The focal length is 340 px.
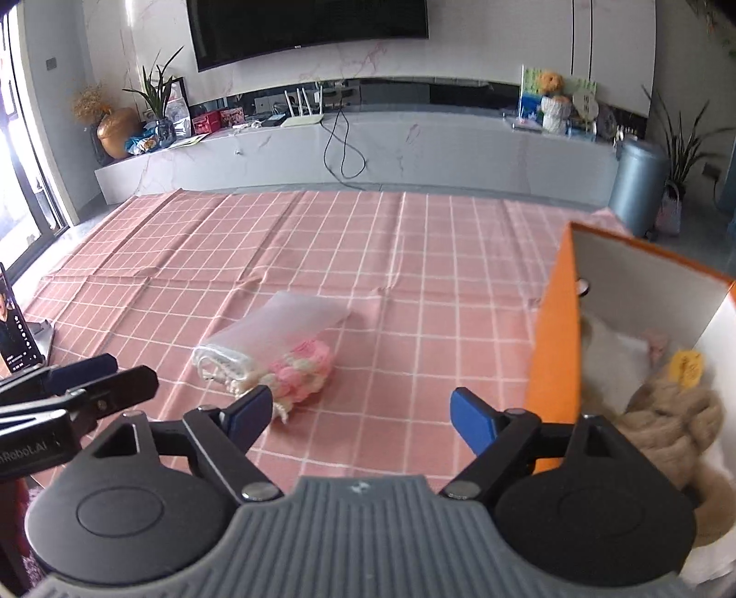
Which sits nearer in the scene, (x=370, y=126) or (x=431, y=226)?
(x=431, y=226)

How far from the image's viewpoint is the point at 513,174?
4.394 feet

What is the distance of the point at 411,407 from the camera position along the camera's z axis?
27.4cm

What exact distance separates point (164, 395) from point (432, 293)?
300 mm

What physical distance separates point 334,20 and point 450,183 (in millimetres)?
947

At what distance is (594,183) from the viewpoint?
1240 millimetres

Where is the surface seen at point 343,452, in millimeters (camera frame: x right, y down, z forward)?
(-14, 109, 250)

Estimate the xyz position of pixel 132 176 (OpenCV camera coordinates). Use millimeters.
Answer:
(-1486, -863, 1749)

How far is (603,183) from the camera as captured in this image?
1.22 metres

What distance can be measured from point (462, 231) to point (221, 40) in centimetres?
171.6

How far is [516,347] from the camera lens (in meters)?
0.31

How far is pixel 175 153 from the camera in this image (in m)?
1.59

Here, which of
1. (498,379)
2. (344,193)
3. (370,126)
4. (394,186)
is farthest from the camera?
(394,186)

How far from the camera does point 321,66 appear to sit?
139.1 centimetres

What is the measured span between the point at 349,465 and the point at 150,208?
71.0 cm

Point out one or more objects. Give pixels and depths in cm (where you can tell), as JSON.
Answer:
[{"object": "bag", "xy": [276, 354], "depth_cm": 27.2}, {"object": "box", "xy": [557, 341]}]

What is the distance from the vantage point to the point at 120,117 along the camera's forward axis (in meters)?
1.55

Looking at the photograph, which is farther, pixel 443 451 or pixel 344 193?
pixel 344 193
